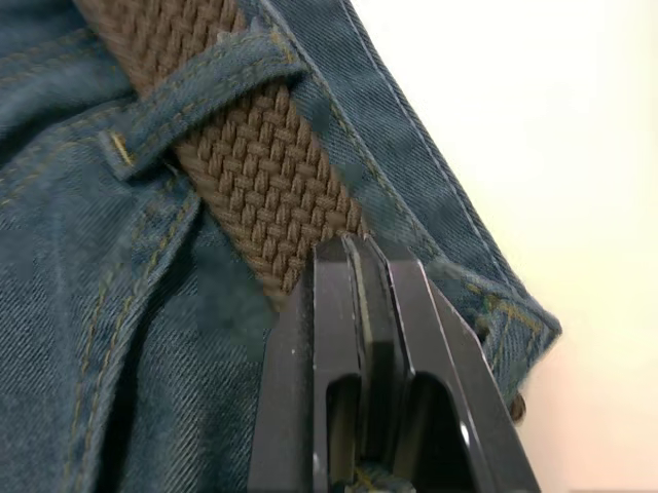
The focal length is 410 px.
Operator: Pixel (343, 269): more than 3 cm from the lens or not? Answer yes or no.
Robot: yes
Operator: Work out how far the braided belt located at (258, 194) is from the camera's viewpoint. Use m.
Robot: about 0.092 m
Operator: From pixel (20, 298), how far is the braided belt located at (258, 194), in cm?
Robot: about 5.9 cm
